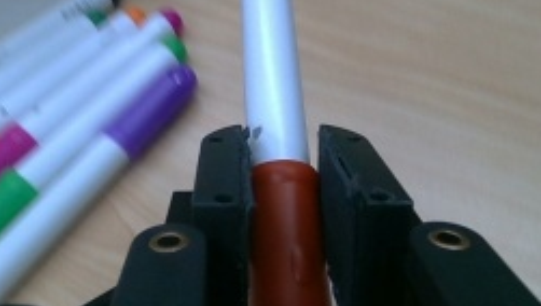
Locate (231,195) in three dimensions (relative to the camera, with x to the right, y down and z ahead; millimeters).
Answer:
(-6, 7, 76)

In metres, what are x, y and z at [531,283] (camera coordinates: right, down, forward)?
(0.085, 0.042, 0.159)

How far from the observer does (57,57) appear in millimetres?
202

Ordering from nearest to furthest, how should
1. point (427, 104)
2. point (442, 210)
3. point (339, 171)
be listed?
point (339, 171), point (442, 210), point (427, 104)

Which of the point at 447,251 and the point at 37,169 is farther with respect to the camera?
the point at 37,169

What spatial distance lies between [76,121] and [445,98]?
152 mm

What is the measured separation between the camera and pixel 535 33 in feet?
0.73

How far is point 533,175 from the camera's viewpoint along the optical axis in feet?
0.59

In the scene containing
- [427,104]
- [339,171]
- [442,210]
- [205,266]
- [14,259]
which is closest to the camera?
[205,266]

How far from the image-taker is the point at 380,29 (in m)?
0.23

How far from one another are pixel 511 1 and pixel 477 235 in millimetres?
207

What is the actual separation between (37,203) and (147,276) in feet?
0.39

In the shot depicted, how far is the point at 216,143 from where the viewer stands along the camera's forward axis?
0.10m

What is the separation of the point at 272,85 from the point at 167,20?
11.3cm

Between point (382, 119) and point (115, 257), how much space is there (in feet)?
0.39

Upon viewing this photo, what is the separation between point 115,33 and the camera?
20.7 centimetres

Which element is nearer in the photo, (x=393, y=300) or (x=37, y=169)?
(x=393, y=300)

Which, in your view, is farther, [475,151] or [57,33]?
[57,33]

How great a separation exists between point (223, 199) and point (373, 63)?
156mm

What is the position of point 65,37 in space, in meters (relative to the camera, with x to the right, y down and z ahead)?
(-0.094, -0.053, 0.207)

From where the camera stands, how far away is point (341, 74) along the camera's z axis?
0.691 ft

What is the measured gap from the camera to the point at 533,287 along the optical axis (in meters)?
0.16

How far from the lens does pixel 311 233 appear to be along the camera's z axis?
9.1cm
